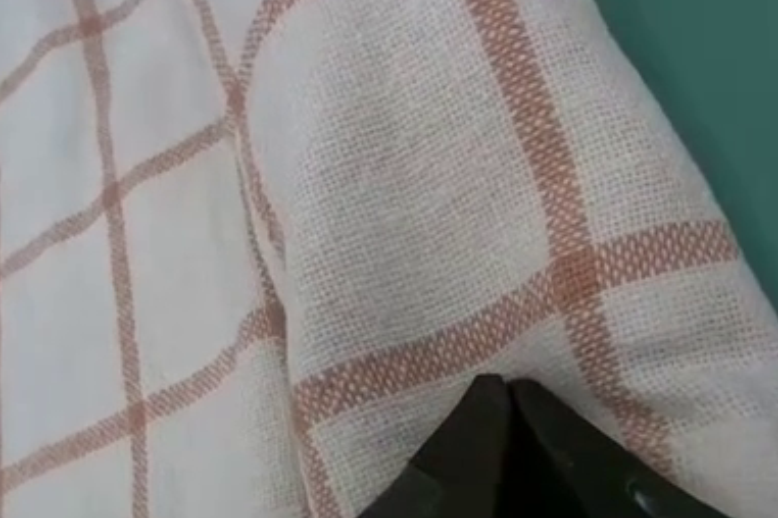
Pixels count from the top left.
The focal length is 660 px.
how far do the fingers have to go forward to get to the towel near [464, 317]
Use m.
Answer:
0.007m.
